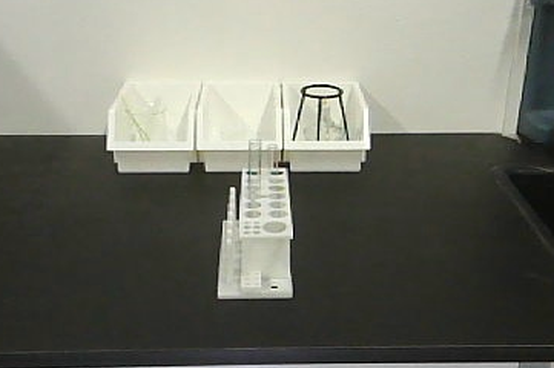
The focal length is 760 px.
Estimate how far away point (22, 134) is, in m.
1.56
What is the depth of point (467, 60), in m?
1.51
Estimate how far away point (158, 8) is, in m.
1.46
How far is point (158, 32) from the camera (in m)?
1.48
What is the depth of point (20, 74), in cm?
151.9
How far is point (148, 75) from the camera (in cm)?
151.2
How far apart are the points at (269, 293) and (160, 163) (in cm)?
46.5
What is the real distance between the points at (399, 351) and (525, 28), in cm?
86.1
